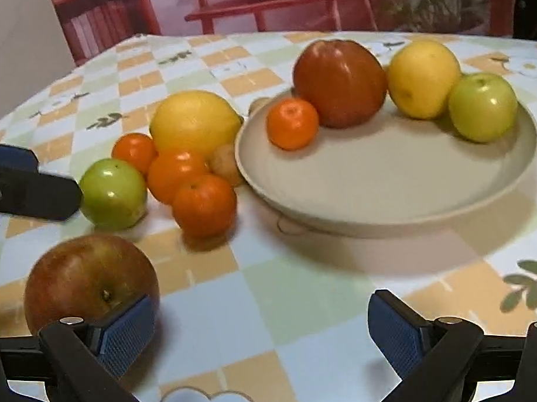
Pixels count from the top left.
Question: Suppose a half-photo thumbnail must include the green apple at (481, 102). Which half, left or right, should it show? Format: JSON
Answer: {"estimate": "right"}

Question: If a box is put right beside the small orange at (293, 123) on its left-hand side in the picture, is it horizontally closer to the green apple than the small orange at (293, 123) is? Format: JSON
Answer: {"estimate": "no"}

Question: Dragging a cursor across the photo from the left edge to the right edge, which would it pass first, the yellow fruit at (423, 72) or the small orange at (293, 123)? Format: JSON
Answer: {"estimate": "the small orange"}

